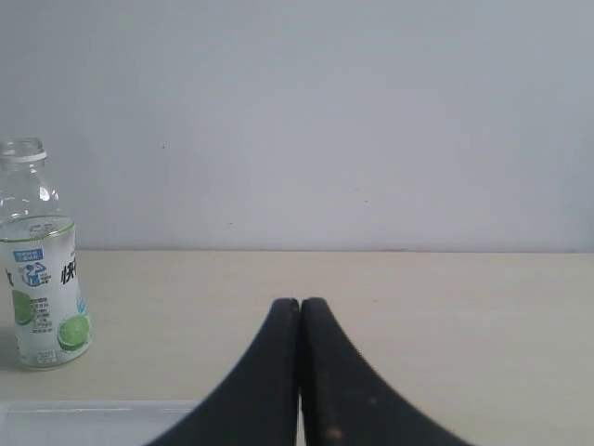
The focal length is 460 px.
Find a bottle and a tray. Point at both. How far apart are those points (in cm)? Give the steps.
Bottle: at (42, 279), depth ~ 40.9 cm
Tray: at (93, 423), depth ~ 37.5 cm
Offset across the image ~ 12.7 cm
Depth offset = 40.9 - 37.5 = 3.4 cm
Distance = sqrt(offset across the image**2 + depth offset**2) = sqrt(12.7**2 + 3.4**2) = 13.1 cm
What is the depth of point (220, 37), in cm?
56.9
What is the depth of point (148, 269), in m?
0.615
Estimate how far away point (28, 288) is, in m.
0.409
